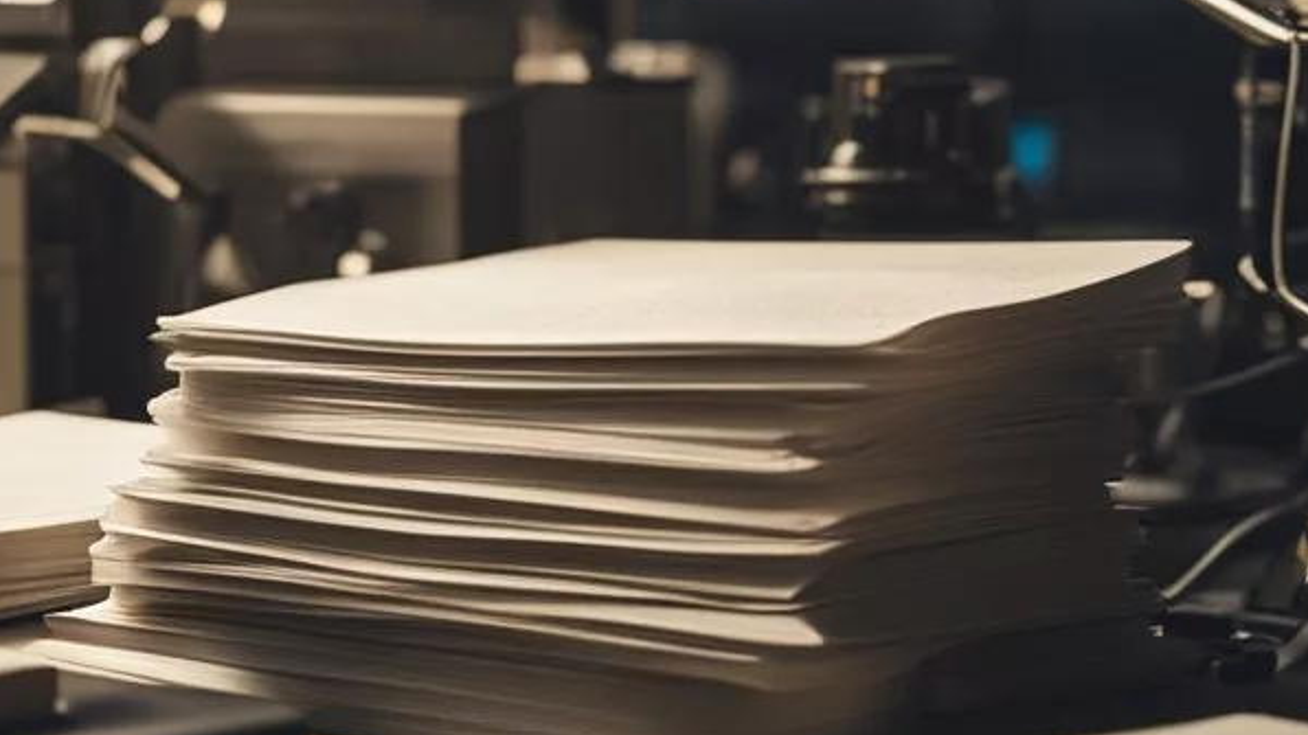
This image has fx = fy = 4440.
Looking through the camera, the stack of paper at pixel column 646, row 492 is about 137.9 centimeters away.
